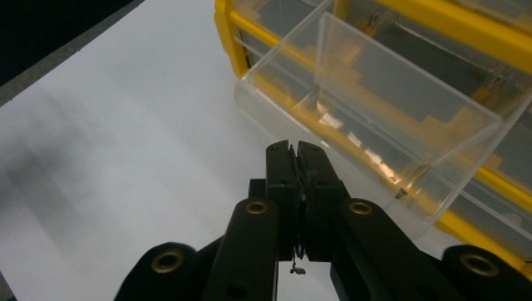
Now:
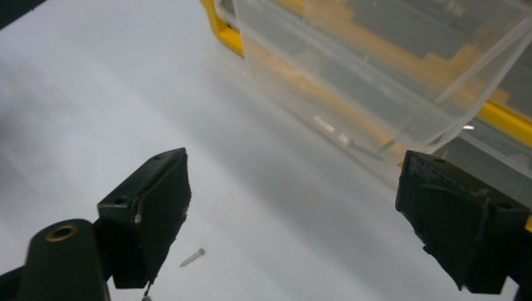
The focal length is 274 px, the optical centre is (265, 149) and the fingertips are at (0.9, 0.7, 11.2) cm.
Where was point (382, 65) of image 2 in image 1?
[385, 124]
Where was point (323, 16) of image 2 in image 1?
[332, 78]
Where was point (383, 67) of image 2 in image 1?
[386, 125]
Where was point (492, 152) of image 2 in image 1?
[488, 209]
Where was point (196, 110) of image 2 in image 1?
[218, 148]
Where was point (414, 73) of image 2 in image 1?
[414, 134]
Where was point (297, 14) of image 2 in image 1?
[310, 73]
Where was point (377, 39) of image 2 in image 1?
[380, 101]
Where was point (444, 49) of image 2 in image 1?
[442, 113]
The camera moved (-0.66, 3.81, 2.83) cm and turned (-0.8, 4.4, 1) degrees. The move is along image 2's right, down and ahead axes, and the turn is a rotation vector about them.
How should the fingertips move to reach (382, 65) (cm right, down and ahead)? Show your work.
Same point in image 1: (385, 124)
Lens distortion: small
Corrected for the turn = (385, 124) rotated by (0.8, -4.4, -1) degrees = (360, 119)
Disparity in y = 119 - 65 = 54 px
Pixels from centre = 119 - 149 = -30 px
Depth = (focal length * move down - pixels from centre * move ahead) / disparity = (274 * 3.81 - (-30) * 2.83) / 54 = (1043.94 - (-84.9)) / 54 = 1128.84 / 54 = 20.9 cm
Right of the camera = (x - centre x) * depth / focal length = (382 - 265) * 20.9 / 274 = 8.9 cm
Down from the camera = (y - centre y) * depth / focal length = (65 - 149) * 20.9 / 274 = -6.4 cm
Offset = (right, down, depth) - fingertips = (8.9, -6.4, 20.9) - (0.9, 0.7, 11.2) = (8.0, -7.1, 9.7) cm
Would the fingertips close on that exact spot? no
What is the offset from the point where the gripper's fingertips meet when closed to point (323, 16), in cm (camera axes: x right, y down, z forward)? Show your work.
Same point in image 1: (332, 78)
Lens distortion: small
Corrected for the turn = (332, 78) rotated by (0.8, -4.4, -1) degrees = (309, 74)
Disparity in y = 74 - 16 = 58 px
Pixels from centre = 74 - 149 = -75 px
Depth = (focal length * move down - pixels from centre * move ahead) / disparity = (274 * 3.81 - (-75) * 2.83) / 58 = (1043.94 - (-212.25)) / 58 = 1256.19 / 58 = 21.7 cm
Right of the camera = (x - centre x) * depth / focal length = (323 - 265) * 21.7 / 274 = 4.6 cm
Down from the camera = (y - centre y) * depth / focal length = (16 - 149) * 21.7 / 274 = -10.5 cm
Offset = (right, down, depth) - fingertips = (4.6, -10.5, 21.7) - (0.9, 0.7, 11.2) = (3.7, -11.2, 10.5) cm
Would the fingertips close on that exact spot? no
